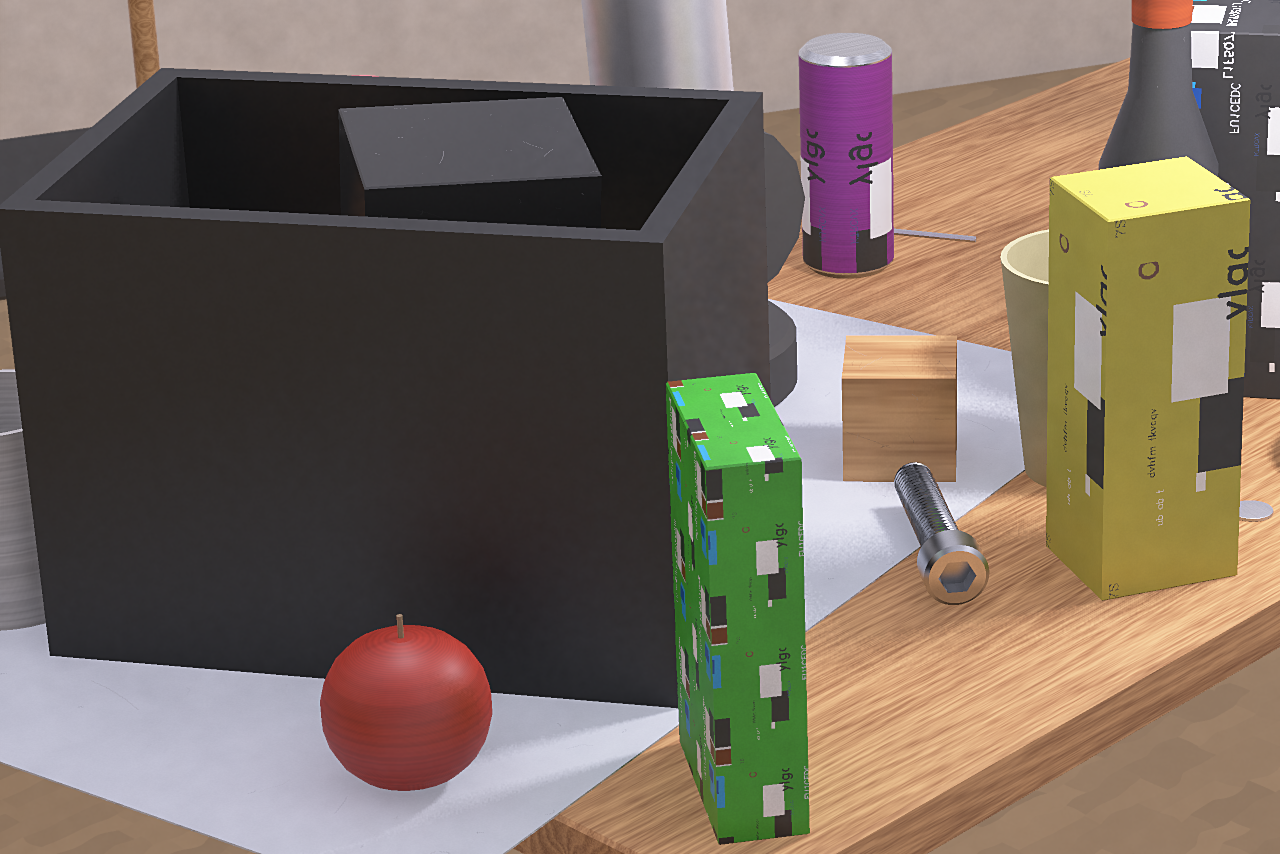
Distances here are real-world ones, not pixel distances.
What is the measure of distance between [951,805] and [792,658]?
4.78 inches

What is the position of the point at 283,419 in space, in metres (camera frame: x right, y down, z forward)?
(-0.157, -0.003, 1.514)

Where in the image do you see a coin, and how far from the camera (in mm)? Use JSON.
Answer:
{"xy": [1254, 511], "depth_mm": 1683}

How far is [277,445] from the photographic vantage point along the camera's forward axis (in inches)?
59.84

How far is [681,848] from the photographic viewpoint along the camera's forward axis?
1416 mm

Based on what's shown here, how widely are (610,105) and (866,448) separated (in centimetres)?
23.2

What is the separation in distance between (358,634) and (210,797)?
118 mm

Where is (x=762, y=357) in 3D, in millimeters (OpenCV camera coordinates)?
(59, -33, 1650)

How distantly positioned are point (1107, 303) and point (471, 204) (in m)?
0.288

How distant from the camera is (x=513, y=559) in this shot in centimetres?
151.4

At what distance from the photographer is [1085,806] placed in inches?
129.10

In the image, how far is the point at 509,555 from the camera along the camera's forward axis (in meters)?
1.514

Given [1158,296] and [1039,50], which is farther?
[1039,50]

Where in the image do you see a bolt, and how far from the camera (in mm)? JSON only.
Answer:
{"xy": [940, 539], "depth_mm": 1602}

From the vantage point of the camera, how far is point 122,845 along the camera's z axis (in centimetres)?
328.2

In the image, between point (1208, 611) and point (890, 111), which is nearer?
point (1208, 611)

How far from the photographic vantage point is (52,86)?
4.830m

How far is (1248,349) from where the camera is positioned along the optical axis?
1.803 meters

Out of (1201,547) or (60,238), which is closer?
(60,238)
